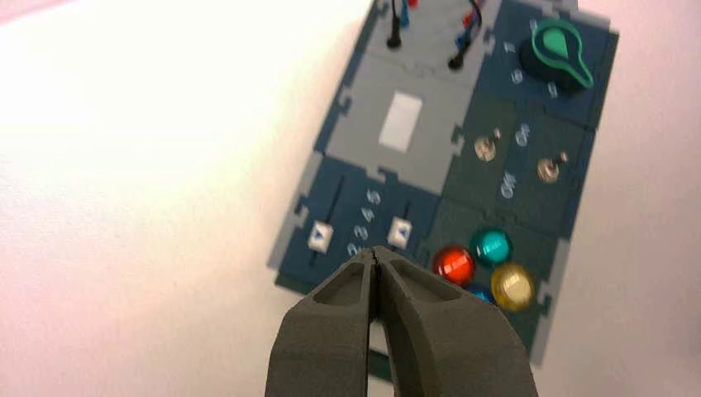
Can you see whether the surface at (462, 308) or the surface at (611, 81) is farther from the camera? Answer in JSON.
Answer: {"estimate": "surface at (611, 81)"}
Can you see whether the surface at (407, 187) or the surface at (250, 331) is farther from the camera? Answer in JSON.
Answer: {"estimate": "surface at (250, 331)"}
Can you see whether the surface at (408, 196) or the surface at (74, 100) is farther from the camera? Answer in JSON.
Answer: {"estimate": "surface at (74, 100)"}
